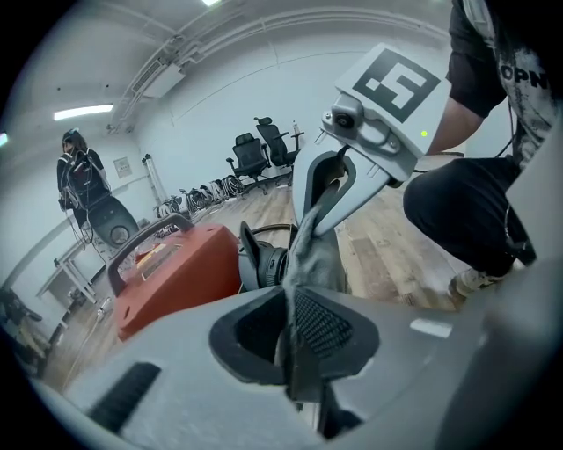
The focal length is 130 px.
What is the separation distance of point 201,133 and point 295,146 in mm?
2020

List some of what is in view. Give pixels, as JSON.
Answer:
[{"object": "bag", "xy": [312, 255]}]

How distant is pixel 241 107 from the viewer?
1.950 m

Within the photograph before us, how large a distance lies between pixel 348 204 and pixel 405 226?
789mm

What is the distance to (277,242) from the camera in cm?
81.2

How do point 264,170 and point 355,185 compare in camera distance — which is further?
point 264,170

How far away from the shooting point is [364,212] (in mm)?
848

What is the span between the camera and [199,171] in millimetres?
2656

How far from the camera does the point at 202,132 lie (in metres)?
2.213

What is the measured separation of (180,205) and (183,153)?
4.102 ft

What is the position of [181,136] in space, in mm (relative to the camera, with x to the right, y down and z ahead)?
(-2419, -1984, 2266)

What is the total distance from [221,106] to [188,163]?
4.876 feet

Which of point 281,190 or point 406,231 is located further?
point 281,190

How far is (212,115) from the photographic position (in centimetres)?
203.6

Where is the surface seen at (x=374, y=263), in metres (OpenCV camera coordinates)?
(0.378, 0.177, 0.499)

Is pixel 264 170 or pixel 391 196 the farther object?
pixel 264 170

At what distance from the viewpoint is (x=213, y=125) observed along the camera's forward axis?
2.139 m

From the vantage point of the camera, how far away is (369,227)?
2.308ft
